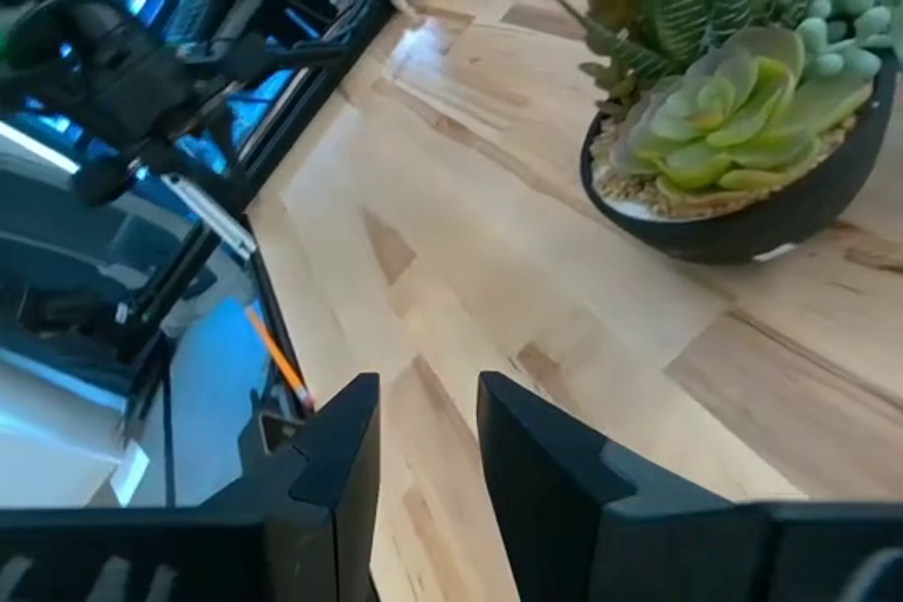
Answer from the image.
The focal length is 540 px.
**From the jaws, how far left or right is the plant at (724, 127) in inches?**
right by 4.0in

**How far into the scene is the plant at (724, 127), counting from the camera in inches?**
around 6.9in

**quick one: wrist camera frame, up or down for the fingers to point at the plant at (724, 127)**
up

